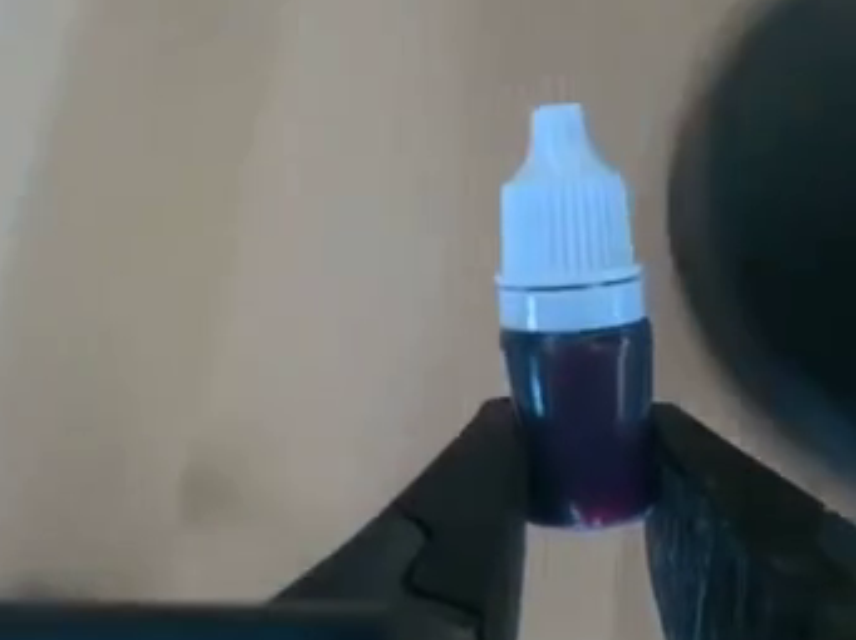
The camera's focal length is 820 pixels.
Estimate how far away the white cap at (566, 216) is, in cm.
9.8
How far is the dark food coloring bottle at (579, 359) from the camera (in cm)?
9.9
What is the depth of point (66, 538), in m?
0.166
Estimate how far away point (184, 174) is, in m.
0.188
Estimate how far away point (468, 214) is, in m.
0.195
